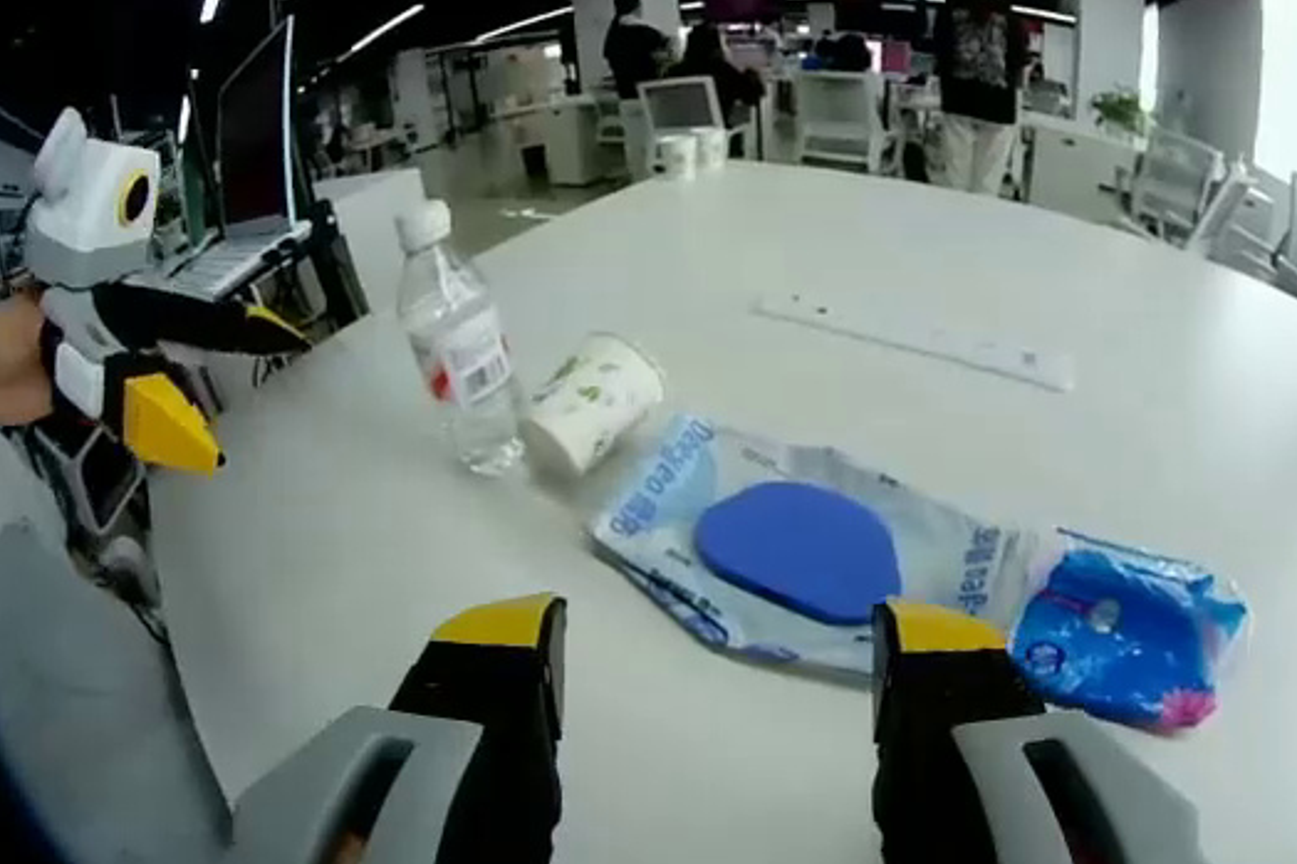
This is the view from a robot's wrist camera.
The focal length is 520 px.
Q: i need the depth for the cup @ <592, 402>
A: 30.4 centimeters.
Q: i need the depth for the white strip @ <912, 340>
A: 43.2 centimeters.
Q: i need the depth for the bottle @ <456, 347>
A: 26.9 centimeters.
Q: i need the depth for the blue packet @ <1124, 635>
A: 17.3 centimeters.
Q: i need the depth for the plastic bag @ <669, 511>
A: 28.1 centimeters.
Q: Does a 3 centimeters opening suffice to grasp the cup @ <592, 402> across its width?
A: Nope.
